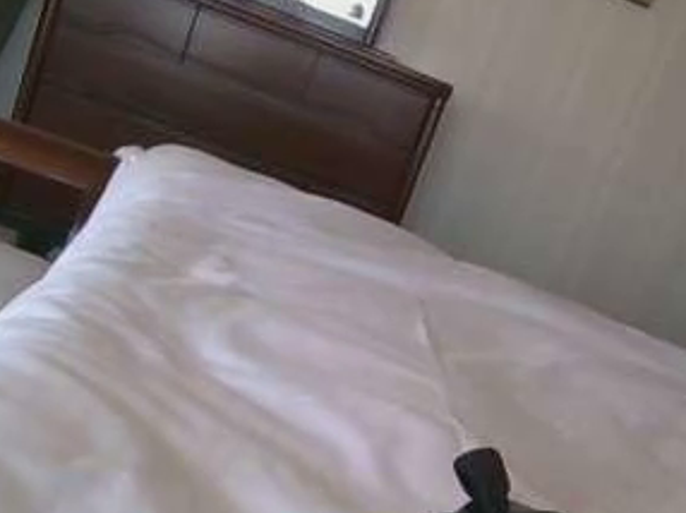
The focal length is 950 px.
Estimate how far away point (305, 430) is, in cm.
57.4
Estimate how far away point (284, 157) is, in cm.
278.2
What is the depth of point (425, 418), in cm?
62.5
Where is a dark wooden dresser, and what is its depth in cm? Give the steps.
Pixel: (149, 58)
Opposite edges: (38, 27), (423, 155)
Span in pixels = √((423 - 38)² + (155 - 27)²) = 406 px
True span ≈ 113.1 cm
Distance = focal length × true span / span in pixels = 950 × 113.1 / 406 = 264.6 cm
